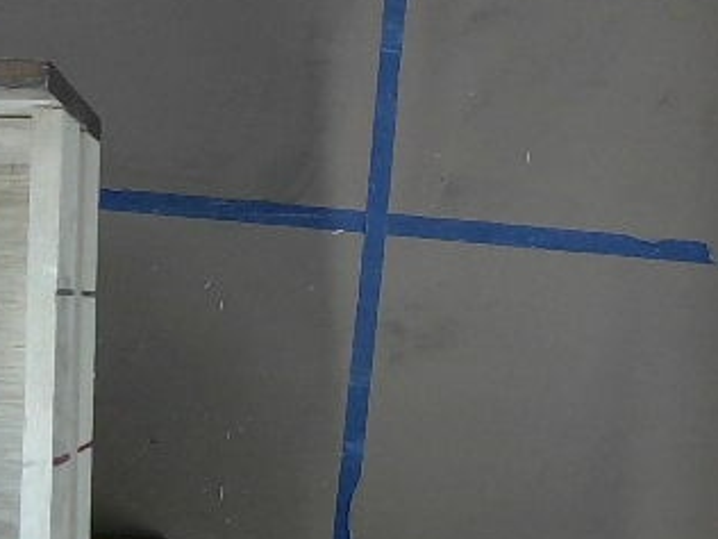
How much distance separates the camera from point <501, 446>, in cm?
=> Approximately 48.9cm.
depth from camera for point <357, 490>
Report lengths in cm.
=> Its depth is about 48.8cm.
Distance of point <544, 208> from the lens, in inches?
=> That's 18.9in.
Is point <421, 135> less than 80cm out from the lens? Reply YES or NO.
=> YES
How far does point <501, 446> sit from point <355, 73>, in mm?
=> approx 183mm
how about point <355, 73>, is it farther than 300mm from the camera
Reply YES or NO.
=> YES
